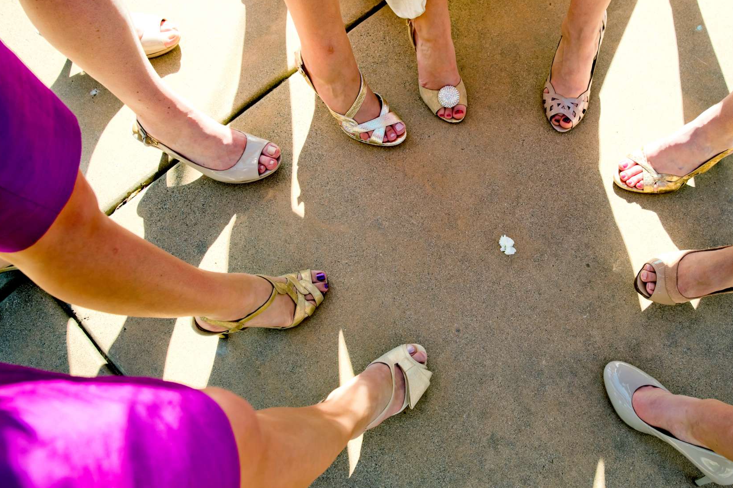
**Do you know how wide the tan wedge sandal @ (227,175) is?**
8.4 cm.

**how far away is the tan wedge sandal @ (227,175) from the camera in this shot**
96.5 cm.

